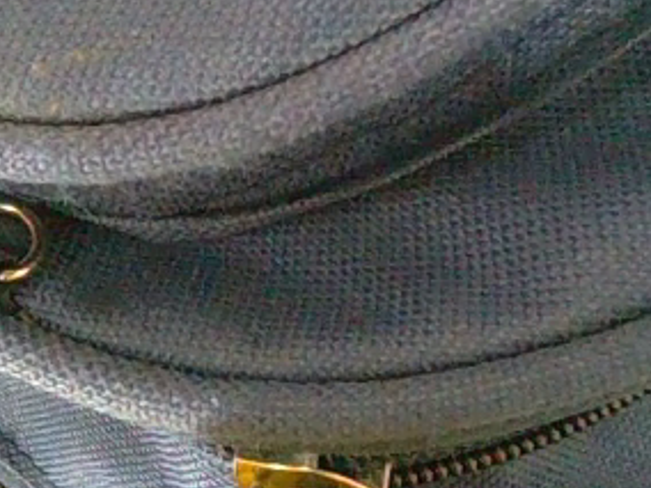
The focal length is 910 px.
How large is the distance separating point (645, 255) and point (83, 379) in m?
0.055

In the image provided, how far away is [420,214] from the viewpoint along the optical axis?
0.293 ft

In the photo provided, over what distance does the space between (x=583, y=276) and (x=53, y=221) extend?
52 millimetres

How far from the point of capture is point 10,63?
0.078m

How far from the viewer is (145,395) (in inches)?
3.33

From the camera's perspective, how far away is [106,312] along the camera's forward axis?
8.7cm

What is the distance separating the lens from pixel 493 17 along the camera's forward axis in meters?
0.076

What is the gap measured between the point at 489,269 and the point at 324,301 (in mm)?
16

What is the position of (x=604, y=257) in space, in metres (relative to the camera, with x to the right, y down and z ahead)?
(0.027, 0.001, 0.089)

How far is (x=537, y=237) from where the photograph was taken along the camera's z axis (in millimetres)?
89

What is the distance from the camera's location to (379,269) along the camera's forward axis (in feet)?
0.289

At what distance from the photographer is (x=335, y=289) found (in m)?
0.087

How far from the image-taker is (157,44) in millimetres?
76

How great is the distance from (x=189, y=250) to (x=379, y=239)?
19mm

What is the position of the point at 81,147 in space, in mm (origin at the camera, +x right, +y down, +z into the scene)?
(-21, -8, 77)

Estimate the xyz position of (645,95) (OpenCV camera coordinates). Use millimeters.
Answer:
(32, -15, 92)

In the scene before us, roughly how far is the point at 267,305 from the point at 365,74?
0.97 inches
